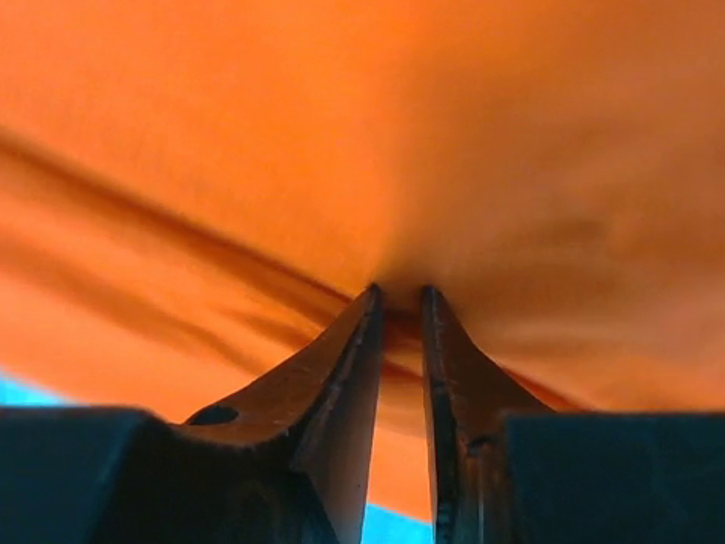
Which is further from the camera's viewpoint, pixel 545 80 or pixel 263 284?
pixel 263 284

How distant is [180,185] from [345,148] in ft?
0.123

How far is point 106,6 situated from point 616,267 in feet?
0.367

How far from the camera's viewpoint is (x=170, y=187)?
0.131 meters

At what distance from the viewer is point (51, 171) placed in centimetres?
13.2

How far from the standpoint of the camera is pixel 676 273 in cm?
12.9

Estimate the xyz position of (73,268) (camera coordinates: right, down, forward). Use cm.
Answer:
(-6.8, -0.1, 14.9)

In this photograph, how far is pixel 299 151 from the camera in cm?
12.0

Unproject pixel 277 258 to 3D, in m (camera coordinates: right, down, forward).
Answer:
(-0.019, -0.003, 0.142)

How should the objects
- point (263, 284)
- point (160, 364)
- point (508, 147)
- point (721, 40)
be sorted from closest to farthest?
1. point (721, 40)
2. point (508, 147)
3. point (263, 284)
4. point (160, 364)

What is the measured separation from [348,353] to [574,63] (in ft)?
0.206

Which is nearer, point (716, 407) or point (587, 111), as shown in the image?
point (587, 111)

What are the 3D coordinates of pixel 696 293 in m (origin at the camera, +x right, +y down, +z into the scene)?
(0.076, 0.005, 0.132)

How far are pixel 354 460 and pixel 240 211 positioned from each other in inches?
2.32

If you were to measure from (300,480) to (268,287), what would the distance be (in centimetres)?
8.7

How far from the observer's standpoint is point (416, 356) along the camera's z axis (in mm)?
158

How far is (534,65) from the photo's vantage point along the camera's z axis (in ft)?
0.326

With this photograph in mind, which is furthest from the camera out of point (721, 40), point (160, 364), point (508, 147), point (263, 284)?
point (160, 364)

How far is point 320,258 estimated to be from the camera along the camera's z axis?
0.139 m

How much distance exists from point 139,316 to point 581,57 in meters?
0.120

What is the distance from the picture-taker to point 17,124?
12.4 centimetres

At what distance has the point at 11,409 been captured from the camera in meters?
0.038

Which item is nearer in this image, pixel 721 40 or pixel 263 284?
pixel 721 40
